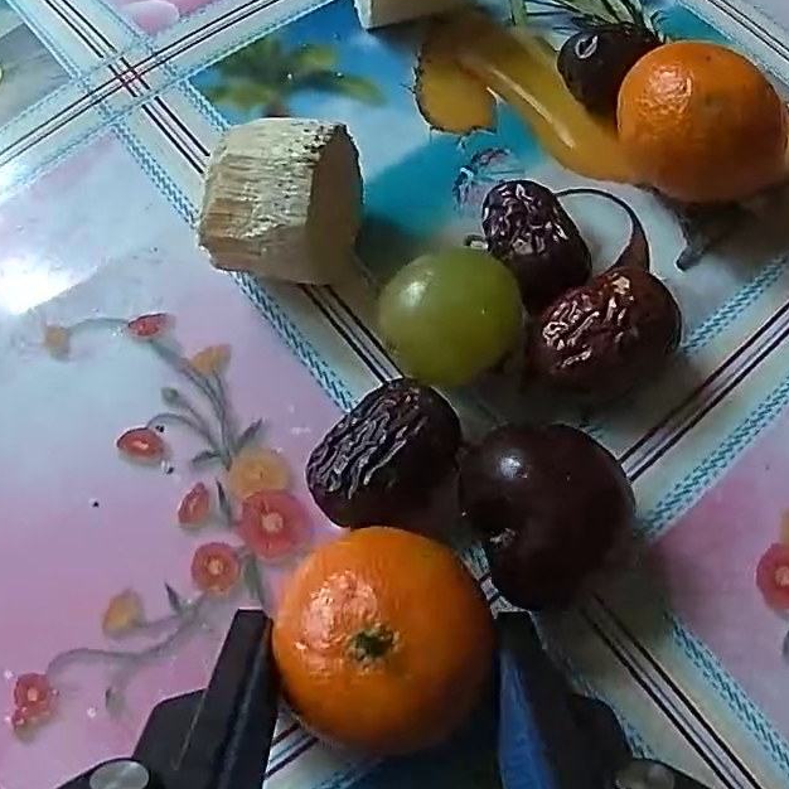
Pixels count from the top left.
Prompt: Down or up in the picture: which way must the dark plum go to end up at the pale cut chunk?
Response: up

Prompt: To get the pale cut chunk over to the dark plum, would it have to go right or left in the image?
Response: right

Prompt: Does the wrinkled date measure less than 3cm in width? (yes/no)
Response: yes

